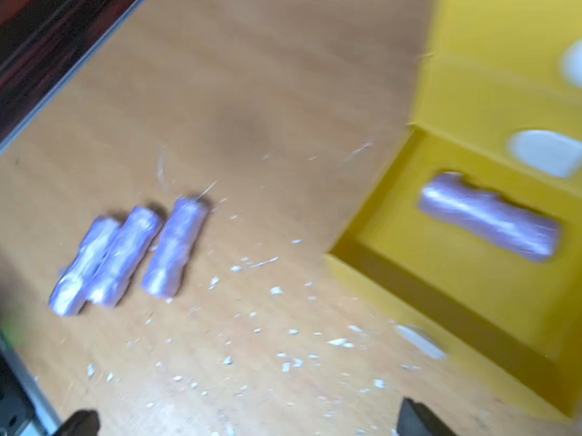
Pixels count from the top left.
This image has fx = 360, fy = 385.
So how far is point <312, 335> from point <448, 187>, in metres?

0.175 m

Tell me the distance from the viewpoint to point <511, 134>. (in metres)

0.285 m

Is it point <163, 26> or point <312, 335> that's farther from the camera?

Point <163, 26>

Which is the more distant of point <448, 187> and point <364, 19>?

Point <364, 19>

What's the straight distance from point <173, 361> over to point <163, 26>, in metres?

0.459 m

is point <173, 361> closer than 0.2 m to the camera
Yes or no?

No

Distance from point <521, 208> to point <511, 134>, in metres?

0.082 m

distance from camera to point <521, 208>, in metres?

0.340 m

